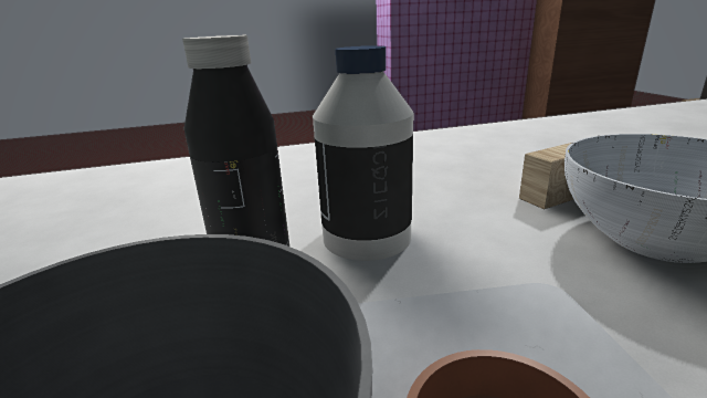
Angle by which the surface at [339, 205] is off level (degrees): 90°
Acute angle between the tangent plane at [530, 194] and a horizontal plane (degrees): 90°
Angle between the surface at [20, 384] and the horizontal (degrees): 79°
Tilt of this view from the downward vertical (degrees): 66°
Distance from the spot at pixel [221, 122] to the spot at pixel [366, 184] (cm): 8.9 cm
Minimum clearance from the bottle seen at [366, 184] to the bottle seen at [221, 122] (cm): 2.9 cm
